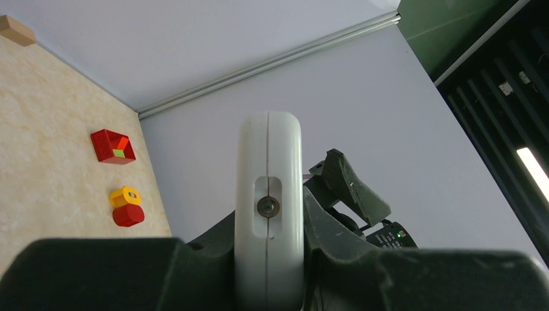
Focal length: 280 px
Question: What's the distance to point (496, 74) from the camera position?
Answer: About 201.8 cm.

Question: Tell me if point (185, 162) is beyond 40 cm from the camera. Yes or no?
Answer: yes

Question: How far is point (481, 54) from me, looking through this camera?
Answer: That's 200.0 cm.

